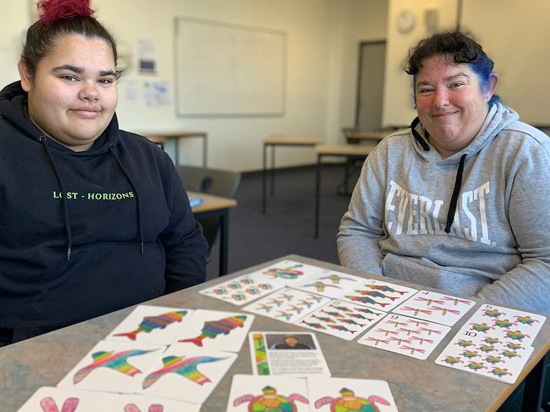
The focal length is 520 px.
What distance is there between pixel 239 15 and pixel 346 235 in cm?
618

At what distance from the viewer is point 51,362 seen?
2.60ft

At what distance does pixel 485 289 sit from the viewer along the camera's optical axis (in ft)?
4.27

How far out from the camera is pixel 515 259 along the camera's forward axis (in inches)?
53.4

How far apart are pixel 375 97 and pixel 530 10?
337cm

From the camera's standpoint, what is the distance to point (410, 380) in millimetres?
779

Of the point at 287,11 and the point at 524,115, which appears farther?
the point at 287,11

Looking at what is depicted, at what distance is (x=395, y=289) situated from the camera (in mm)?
1181

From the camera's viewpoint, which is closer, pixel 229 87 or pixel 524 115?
pixel 524 115

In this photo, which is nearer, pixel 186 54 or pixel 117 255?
pixel 117 255

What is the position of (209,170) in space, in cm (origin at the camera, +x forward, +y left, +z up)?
(263, 33, 18)

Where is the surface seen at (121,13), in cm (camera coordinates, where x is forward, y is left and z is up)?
(581, 172, 216)

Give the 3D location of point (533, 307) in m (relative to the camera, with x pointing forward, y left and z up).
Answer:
(1.27, -0.63, -0.25)

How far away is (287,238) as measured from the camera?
4408 mm

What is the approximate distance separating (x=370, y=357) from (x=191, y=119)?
625 centimetres

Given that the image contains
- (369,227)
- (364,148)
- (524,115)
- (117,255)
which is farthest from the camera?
(524,115)

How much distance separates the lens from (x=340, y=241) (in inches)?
64.3

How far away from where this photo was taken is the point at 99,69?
4.11 feet

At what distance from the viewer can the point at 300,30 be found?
8.22 m

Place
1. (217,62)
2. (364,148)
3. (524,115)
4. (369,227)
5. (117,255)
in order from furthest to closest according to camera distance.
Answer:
(217,62) → (524,115) → (364,148) → (369,227) → (117,255)

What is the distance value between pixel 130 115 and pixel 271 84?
99.3 inches

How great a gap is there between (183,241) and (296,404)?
0.86 meters

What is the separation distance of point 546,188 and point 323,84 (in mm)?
7919
